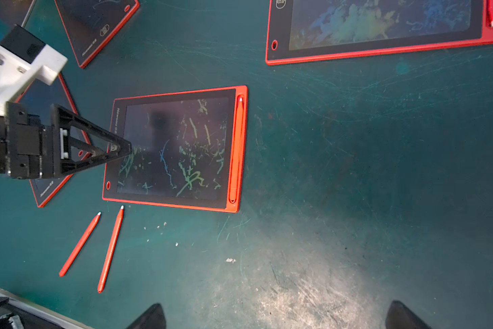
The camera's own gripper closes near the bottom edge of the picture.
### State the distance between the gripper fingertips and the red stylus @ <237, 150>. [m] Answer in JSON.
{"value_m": 0.211}

